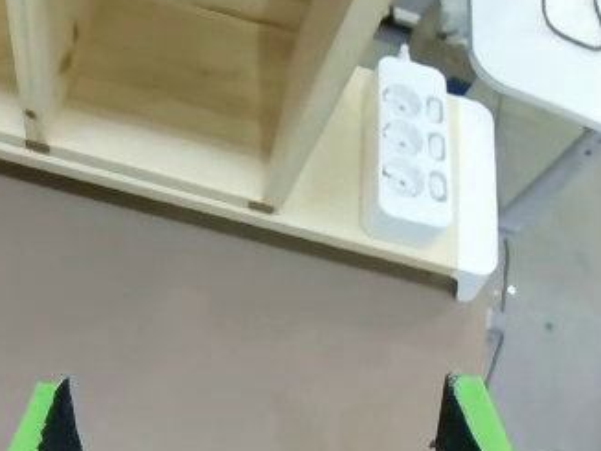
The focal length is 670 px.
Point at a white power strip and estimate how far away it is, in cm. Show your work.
Location: (407, 115)
Edges: (364, 151), (449, 151)
Size in pixels = 449 - 364 = 85 px
Real size ≈ 7.6 cm
Distance = focal length · real size / size in pixels = 670 · 7.6 / 85 = 59.9 cm
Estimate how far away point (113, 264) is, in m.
0.557
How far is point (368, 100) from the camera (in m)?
0.614
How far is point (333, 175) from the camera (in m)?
0.581
